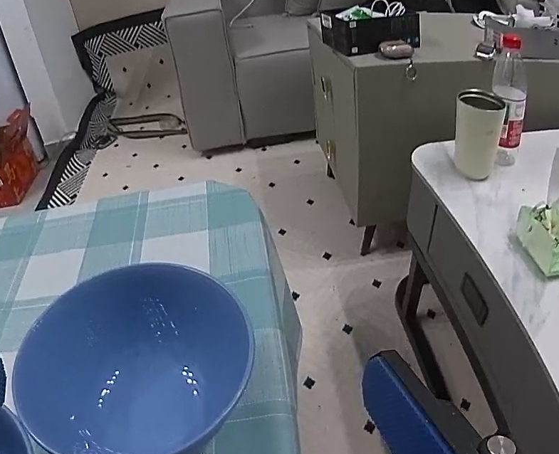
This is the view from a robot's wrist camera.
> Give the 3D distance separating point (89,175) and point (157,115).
Approx. 45.3 centimetres
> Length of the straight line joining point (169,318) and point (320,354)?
Approx. 59.2 centimetres
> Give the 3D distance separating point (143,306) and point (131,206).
Approx. 24.5 centimetres
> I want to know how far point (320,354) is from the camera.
Approx. 86.6 centimetres
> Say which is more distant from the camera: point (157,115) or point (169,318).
Point (157,115)
